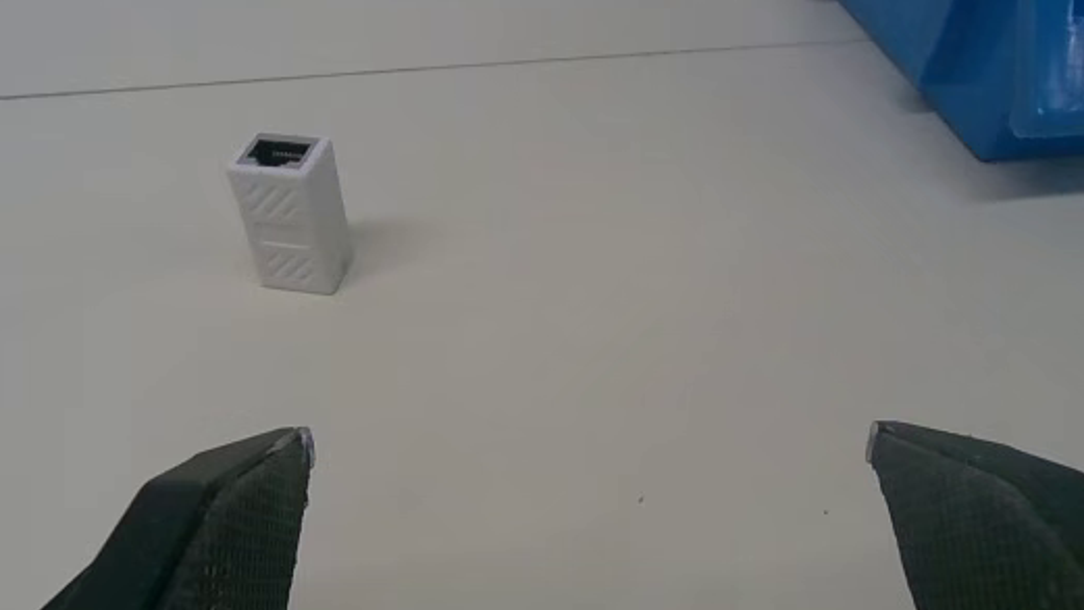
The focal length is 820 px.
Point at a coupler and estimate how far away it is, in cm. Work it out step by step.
Position in the image: (288, 211)
Endpoints: (274, 133), (306, 292)
Apparent size = sqrt((306 - 274)**2 + (292 - 133)**2) = 162 px
True size ~ 4.3 cm
Distance from the camera = focal length * true size / apparent size = 820 * 4.3 / 162 = 21.8 cm
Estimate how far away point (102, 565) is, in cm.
6.7
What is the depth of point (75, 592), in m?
0.064
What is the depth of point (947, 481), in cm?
8.5
